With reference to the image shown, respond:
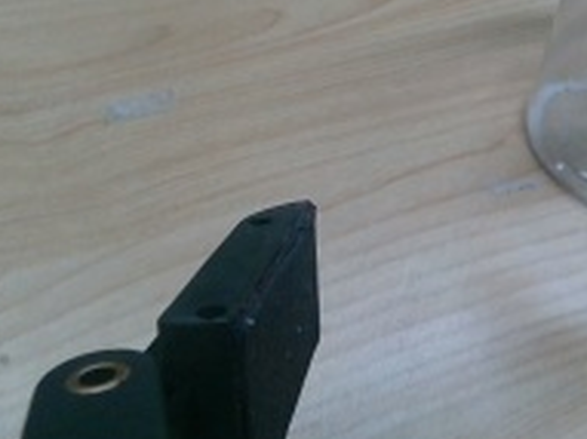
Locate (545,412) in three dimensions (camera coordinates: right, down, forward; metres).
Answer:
(0.064, 0.050, 0.162)

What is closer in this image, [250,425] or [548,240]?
[250,425]

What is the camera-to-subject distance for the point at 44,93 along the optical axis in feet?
0.785

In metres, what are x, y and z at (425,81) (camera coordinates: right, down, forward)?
(0.049, -0.051, 0.243)

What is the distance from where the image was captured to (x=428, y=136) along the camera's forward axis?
0.225 metres

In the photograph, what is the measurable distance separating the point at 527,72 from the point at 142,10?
148 millimetres

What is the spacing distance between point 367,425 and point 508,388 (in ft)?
0.125

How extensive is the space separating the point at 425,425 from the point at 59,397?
113mm

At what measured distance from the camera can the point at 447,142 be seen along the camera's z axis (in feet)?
0.733

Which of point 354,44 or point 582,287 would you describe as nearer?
point 582,287

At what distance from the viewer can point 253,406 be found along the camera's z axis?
76mm

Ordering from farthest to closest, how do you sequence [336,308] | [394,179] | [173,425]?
[394,179]
[336,308]
[173,425]

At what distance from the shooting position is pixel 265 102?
236 mm

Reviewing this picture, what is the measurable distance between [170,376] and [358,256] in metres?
0.124

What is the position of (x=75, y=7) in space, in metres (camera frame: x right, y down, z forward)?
(-0.079, -0.079, 0.269)

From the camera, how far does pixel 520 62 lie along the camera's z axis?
9.86 inches

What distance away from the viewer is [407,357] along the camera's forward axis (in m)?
0.174

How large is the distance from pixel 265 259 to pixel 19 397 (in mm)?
111

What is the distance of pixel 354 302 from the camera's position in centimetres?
18.6

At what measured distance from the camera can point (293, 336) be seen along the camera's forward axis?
91 millimetres

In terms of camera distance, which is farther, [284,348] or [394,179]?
[394,179]

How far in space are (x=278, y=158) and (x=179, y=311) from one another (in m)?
0.147

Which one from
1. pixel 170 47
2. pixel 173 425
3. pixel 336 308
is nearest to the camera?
pixel 173 425
